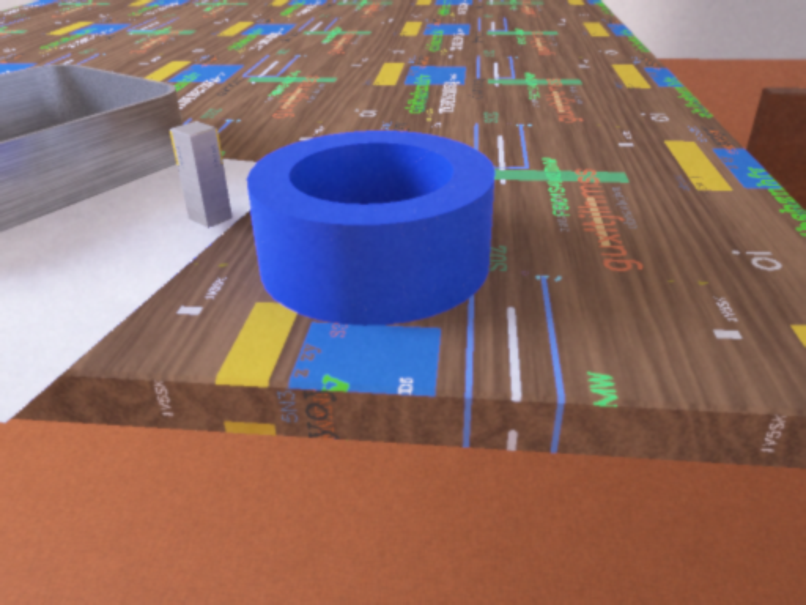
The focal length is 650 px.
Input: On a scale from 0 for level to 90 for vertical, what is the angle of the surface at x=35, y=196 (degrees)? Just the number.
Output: 90
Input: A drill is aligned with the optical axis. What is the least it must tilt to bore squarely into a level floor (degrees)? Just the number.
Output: 57
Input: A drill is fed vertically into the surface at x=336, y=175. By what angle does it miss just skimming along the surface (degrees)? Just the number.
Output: 0
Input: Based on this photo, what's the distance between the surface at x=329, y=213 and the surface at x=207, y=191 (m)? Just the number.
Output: 0.119
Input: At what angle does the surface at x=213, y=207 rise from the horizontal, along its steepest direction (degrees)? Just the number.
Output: 89
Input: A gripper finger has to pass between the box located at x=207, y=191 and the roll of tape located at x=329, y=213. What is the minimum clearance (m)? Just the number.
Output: 0.040
